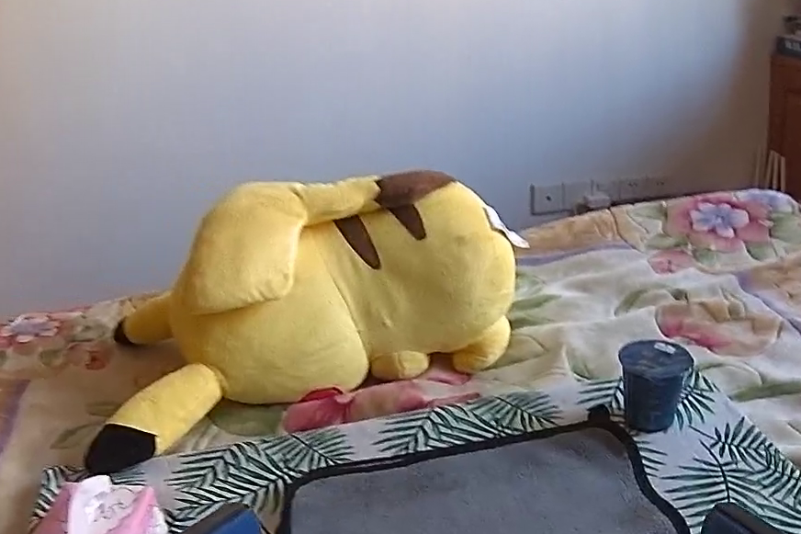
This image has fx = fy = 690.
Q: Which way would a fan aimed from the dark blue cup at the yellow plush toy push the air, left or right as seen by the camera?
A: left
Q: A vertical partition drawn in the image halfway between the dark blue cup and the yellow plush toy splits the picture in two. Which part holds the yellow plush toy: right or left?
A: left
